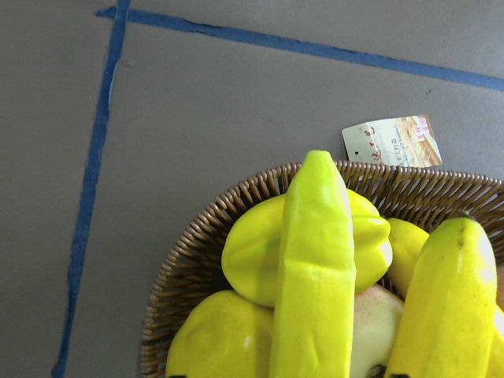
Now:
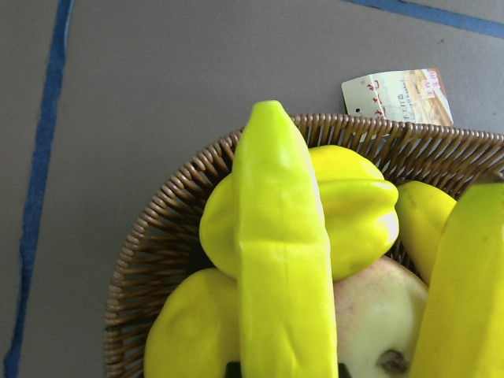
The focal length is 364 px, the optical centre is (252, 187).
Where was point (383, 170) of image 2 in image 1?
[379, 206]
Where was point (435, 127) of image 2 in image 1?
[422, 169]
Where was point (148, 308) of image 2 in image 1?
[177, 326]
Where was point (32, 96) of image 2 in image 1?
[81, 146]
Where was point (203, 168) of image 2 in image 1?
[225, 207]
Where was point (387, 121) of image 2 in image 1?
[380, 165]
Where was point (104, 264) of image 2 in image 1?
[138, 288]
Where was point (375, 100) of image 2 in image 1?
[371, 144]
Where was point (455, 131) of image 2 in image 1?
[440, 173]
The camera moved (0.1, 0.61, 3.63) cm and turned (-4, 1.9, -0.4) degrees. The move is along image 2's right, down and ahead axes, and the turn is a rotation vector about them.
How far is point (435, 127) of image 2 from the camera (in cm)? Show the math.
Match in image 1: (422, 169)
Lens distortion: small
Corrected for the turn = (422, 169) rotated by (4, -1.9, 0.4) degrees = (409, 145)
Disparity in x = 409 - 435 = -26 px
Pixels from centre = 409 - 252 = 157 px
Depth = (focal length * move right - pixels from centre * move ahead) / disparity = (364 * 0.1 - 157 * 3.63) / (-26) = (36.4 - 569.91) / (-26) = -533.51 / (-26) = 20.5 cm
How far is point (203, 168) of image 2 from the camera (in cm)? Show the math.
Match in image 1: (225, 207)
Lens distortion: small
Corrected for the turn = (225, 207) rotated by (4, -1.9, 0.4) degrees = (213, 181)
Disparity in y = 181 - 168 = 13 px
Pixels from centre = 181 - 187 = -6 px
Depth = (focal length * move down - pixels from centre * move ahead) / disparity = (364 * 0.61 - (-6) * 3.63) / 13 = (222.04 - (-21.78)) / 13 = 243.82 / 13 = 18.8 cm
